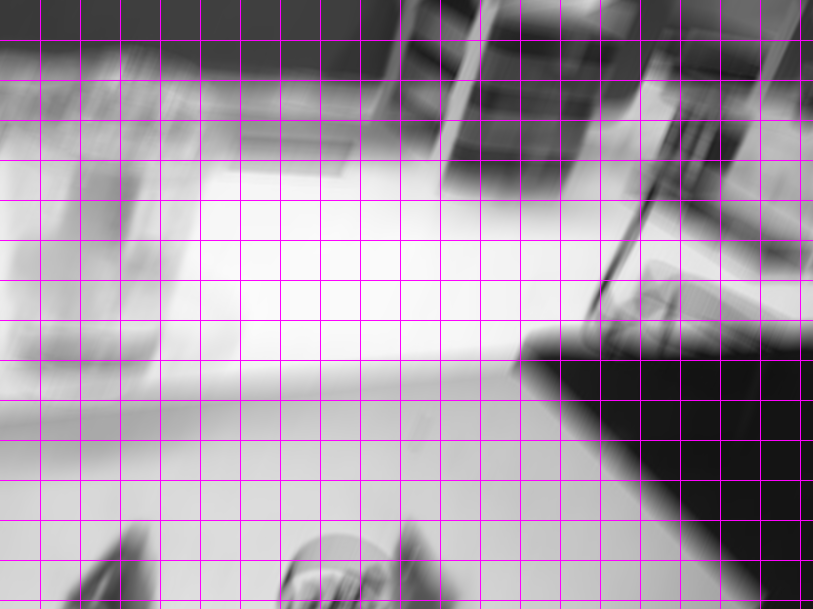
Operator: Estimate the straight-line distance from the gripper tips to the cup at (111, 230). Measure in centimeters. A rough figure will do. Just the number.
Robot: 26
